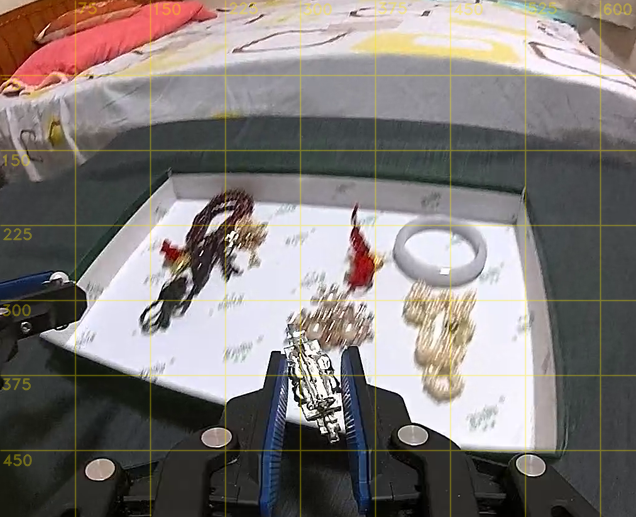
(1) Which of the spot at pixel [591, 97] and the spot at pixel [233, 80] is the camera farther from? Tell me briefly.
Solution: That would be the spot at pixel [233, 80].
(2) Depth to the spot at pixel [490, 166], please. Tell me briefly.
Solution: Maybe 39 cm.
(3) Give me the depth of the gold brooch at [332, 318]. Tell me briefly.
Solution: Approximately 23 cm.
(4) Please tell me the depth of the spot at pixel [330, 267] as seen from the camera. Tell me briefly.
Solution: Roughly 28 cm.
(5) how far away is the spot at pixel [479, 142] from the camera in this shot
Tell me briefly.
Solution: 43 cm from the camera.
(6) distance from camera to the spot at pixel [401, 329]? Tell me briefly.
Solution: The camera is 23 cm from the spot at pixel [401, 329].
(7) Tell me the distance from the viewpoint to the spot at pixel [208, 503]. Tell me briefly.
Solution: 6 cm or so.
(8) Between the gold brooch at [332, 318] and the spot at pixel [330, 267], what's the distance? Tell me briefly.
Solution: Straight line: 6 cm.
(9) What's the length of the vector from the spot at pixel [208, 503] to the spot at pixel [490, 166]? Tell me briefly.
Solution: Approximately 42 cm.
